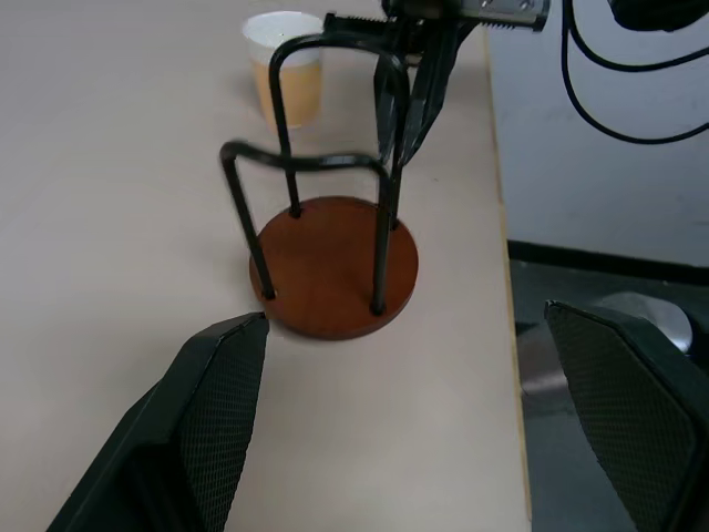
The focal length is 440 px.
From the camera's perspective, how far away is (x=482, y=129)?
39.2cm

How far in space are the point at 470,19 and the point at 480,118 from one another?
200 millimetres

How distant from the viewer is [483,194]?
0.347 m

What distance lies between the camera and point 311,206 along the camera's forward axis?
29.6cm

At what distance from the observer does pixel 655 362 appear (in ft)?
0.224

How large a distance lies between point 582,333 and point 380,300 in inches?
6.20

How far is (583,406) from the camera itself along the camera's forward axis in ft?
0.291

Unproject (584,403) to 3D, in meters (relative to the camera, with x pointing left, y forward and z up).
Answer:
(-0.047, 0.088, -0.028)

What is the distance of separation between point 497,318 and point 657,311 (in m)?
0.186

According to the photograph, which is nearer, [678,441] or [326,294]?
[678,441]

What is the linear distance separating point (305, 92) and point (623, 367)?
345 mm

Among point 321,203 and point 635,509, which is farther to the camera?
point 321,203

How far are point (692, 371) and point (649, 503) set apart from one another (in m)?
0.022

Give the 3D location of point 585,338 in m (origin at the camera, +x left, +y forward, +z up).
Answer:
(-0.047, 0.088, -0.015)

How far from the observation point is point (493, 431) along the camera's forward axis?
0.244 meters

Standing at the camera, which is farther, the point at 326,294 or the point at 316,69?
the point at 316,69

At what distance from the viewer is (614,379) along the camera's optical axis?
0.077 metres

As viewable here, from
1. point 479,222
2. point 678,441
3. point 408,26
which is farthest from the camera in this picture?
point 479,222

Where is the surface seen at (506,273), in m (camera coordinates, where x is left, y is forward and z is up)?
(-0.107, 0.307, -0.004)

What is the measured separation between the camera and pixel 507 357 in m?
0.271

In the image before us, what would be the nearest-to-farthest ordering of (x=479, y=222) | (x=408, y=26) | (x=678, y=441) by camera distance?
(x=678, y=441), (x=408, y=26), (x=479, y=222)

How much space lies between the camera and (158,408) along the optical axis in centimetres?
6.4

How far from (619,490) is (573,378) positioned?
0.023m
